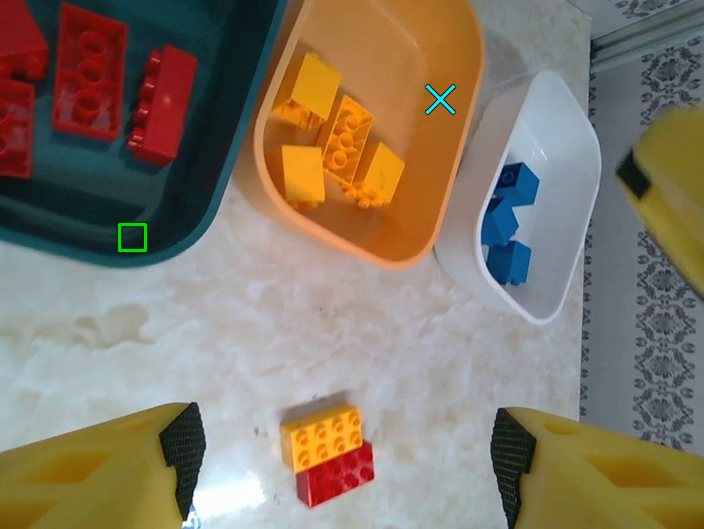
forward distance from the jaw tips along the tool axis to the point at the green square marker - 18 cm
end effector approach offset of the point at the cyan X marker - 35 cm
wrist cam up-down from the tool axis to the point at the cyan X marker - up by 4 cm
